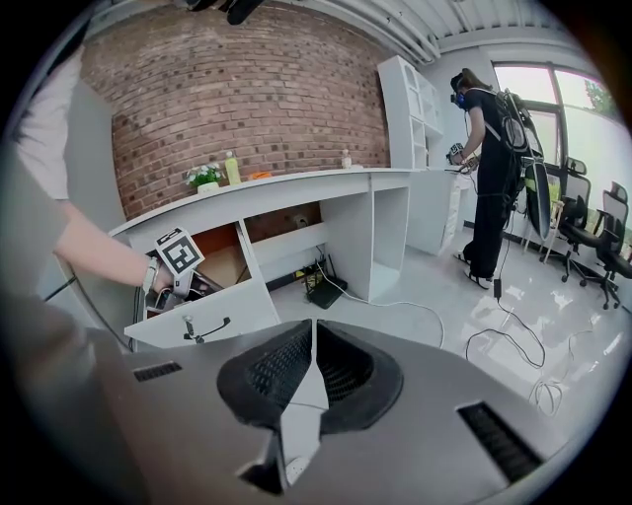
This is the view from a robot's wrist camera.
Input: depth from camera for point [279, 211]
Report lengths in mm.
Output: 953 millimeters
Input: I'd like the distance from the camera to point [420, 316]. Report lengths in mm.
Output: 700 millimeters
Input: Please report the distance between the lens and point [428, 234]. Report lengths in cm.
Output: 118.0 centimeters
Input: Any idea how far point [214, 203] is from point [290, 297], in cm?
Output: 80.1 centimeters
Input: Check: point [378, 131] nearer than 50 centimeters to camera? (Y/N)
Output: N
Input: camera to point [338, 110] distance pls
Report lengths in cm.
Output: 91.3 centimeters
